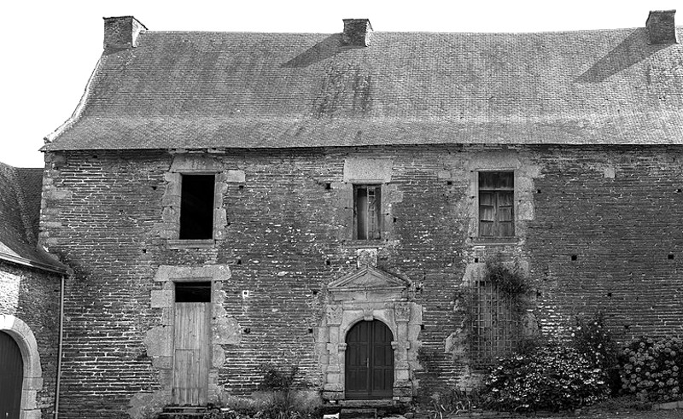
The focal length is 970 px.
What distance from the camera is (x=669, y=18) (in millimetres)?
19438

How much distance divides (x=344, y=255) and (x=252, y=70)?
477 cm

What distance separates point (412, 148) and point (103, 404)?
6.95 m

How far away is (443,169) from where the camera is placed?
55.9 feet

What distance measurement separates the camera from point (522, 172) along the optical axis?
16875 millimetres

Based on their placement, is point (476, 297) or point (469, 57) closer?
point (476, 297)

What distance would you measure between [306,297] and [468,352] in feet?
9.65

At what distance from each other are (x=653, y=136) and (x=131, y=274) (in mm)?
9398

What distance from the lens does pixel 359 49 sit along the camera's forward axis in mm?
19969

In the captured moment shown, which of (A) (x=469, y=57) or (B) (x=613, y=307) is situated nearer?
(B) (x=613, y=307)

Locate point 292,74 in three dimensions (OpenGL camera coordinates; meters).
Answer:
(-0.98, 2.68, -19.28)

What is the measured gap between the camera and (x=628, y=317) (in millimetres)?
16297

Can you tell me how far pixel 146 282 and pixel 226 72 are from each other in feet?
15.8

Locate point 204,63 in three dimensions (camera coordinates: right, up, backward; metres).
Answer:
(-2.78, 2.97, -19.69)

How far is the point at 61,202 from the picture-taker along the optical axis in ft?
57.1

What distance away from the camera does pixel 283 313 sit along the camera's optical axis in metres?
16.8

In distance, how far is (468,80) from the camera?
61.7 ft

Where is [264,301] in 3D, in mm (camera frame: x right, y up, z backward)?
(-1344, -1604, -16859)

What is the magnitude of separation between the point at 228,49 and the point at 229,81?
1278mm

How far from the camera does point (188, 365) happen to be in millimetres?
16859
